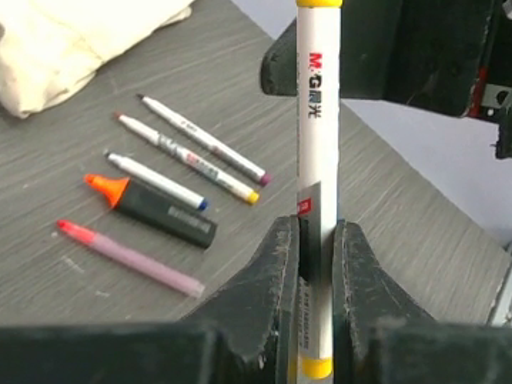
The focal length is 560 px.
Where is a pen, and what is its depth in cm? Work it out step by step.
Position in the image: (134, 260)
Endpoints: (57, 223), (201, 292)
Size in the image = √((201 - 57)² + (292 - 223)²) = 160 px
Physical size ≈ 10.4 cm
Depth = focal length · physical size / size in the image = 560 · 10.4 / 160 = 36.4 cm
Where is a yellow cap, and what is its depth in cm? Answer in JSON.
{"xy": [317, 369], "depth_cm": 14.3}
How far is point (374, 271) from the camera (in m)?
0.106
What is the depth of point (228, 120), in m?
0.527
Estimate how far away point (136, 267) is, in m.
0.370
